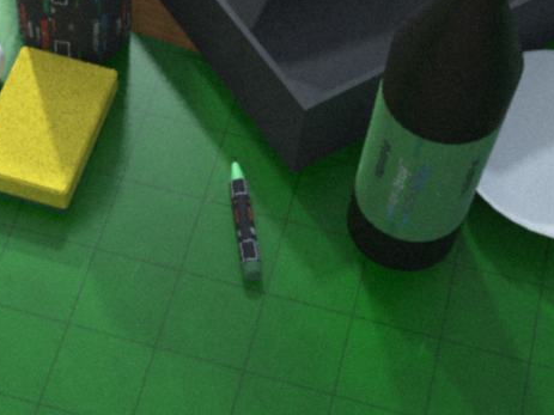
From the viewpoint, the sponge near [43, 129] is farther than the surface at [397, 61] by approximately 0.148 m.
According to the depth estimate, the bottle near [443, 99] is 0.756 m from the camera.
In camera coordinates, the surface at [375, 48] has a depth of 1.010 m.
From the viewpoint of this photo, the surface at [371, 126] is 0.837 m away.
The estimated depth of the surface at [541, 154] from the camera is 0.970 m.
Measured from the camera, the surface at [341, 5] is 1.029 m away.
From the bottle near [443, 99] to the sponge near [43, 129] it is 0.298 m.
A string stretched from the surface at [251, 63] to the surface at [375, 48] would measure 0.126 m.
